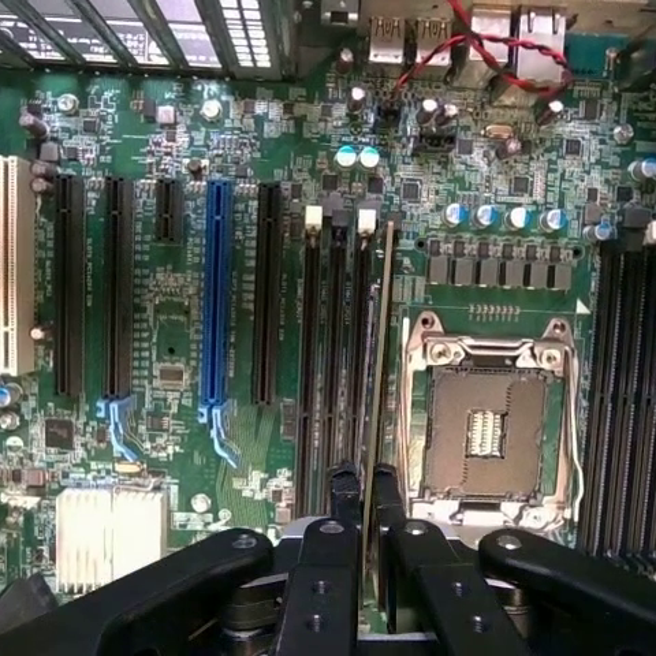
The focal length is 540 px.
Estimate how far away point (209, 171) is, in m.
0.222
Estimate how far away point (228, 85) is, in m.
0.219
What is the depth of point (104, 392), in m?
0.219
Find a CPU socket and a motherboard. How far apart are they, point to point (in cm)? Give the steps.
CPU socket: at (484, 412), depth ~ 23.0 cm
Motherboard: at (185, 315), depth ~ 22.6 cm
Difference in the image plane ~ 13.3 cm
Depth difference = 23.0 - 22.6 = 0.4 cm
Straight-line distance = sqrt(difference in the image plane**2 + depth difference**2) = sqrt(13.3**2 + 0.4**2) = 13.3 cm
